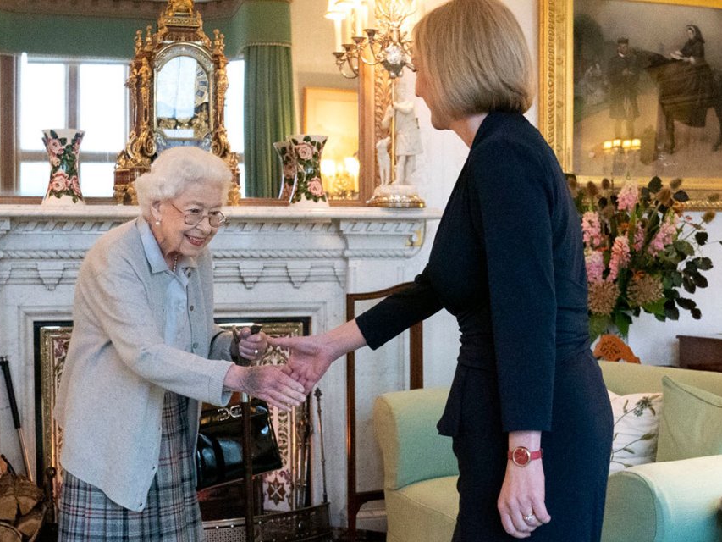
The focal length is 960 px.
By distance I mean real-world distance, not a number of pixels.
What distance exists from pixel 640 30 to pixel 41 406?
342 cm

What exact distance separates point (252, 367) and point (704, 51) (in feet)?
12.3

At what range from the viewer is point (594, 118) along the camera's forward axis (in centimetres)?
483

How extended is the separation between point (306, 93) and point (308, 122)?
13cm

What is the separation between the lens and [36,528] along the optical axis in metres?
3.79

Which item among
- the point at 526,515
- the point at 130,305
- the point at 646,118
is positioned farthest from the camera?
the point at 646,118

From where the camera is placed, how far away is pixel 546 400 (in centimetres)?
151

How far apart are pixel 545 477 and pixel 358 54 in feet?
9.67

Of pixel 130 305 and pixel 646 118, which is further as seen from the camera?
pixel 646 118

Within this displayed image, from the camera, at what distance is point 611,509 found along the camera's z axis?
2417mm

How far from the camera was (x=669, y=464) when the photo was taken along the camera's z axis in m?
2.48

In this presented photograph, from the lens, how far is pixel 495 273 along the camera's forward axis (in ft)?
4.99

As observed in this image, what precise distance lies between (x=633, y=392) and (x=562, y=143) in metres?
1.60

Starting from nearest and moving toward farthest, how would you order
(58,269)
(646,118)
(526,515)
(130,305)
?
(526,515) < (130,305) < (58,269) < (646,118)

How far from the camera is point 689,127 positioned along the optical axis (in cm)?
499

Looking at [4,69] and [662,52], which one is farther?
[662,52]

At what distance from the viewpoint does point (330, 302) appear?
4.46m

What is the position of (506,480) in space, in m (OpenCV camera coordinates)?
(0.23, 0.34, 1.54)

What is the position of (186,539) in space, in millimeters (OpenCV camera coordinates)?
(-443, 683, 2434)

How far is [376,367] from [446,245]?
9.37ft

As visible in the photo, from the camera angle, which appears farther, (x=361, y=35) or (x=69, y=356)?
(x=361, y=35)

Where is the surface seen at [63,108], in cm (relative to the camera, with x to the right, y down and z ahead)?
(-130, -71, 418)

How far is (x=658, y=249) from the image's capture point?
163 inches
